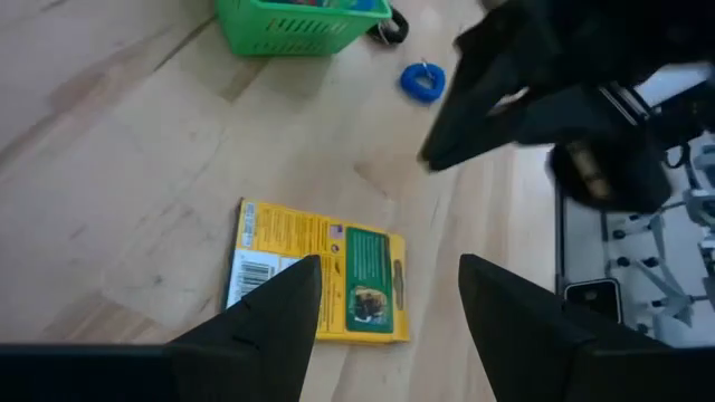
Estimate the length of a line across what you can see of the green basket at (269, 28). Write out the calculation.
True size ~ 10.0 cm
Edges: (222, 27), (370, 27)
Size in the image = 370 - 222 = 148 px
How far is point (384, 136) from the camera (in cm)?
29.0
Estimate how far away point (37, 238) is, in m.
0.150
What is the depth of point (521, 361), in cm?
7.4
